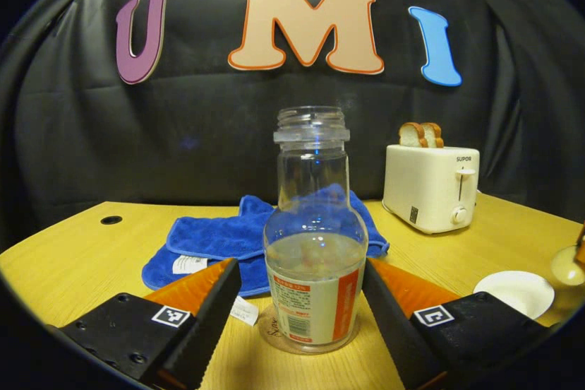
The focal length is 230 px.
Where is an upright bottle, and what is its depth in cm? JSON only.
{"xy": [314, 261], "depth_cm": 9.9}
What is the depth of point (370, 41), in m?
0.439
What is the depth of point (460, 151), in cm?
28.5
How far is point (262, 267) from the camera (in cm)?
23.4
